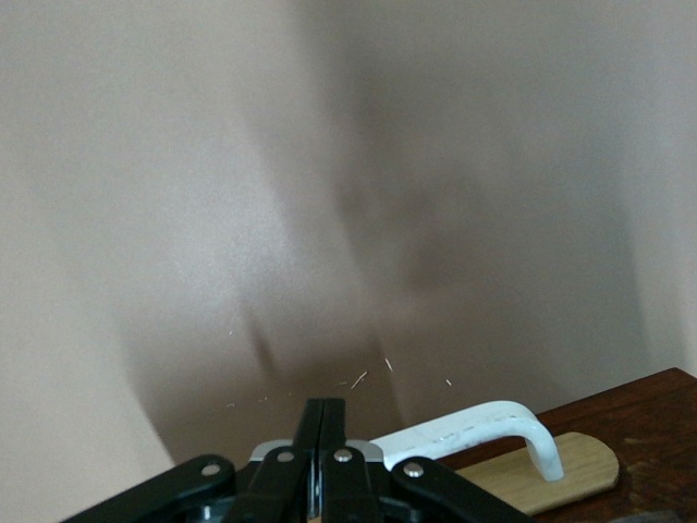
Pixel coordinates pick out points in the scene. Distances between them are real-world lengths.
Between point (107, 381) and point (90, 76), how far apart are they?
0.191 m

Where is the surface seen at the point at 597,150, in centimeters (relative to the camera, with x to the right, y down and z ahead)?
(15.5, -7.3, 26.5)

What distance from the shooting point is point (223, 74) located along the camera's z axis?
0.238 meters

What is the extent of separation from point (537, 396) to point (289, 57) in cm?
28.3

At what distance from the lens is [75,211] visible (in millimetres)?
252

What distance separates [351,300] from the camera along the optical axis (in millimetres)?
279

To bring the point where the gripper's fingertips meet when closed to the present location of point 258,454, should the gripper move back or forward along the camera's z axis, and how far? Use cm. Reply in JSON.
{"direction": "back", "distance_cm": 3.1}

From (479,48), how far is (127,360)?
0.295 meters

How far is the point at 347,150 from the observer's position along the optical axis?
0.254 meters

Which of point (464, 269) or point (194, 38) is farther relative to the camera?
point (464, 269)

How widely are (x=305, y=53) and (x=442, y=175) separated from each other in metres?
0.107

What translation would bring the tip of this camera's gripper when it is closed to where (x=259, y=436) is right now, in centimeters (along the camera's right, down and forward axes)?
(-5.5, 5.9, 13.6)

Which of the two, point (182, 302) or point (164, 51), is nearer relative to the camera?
point (164, 51)

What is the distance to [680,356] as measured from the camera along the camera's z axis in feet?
1.012

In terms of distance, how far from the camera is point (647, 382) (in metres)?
0.167

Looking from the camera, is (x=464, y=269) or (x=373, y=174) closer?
(x=373, y=174)

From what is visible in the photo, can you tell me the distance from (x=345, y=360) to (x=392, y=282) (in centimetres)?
6.3

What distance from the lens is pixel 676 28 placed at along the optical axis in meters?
0.250

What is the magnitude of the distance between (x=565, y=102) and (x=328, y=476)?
0.831 feet

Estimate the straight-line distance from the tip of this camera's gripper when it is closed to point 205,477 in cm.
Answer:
6.4

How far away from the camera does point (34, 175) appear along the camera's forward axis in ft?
0.806

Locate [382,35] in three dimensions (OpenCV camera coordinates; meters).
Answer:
(0.018, -0.131, 0.239)

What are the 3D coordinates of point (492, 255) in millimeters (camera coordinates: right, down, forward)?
(93, -7, 278)

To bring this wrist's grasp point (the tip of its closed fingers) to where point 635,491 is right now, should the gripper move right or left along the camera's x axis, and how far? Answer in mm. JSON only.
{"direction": "right", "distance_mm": 98}

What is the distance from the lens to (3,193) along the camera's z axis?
0.811 ft
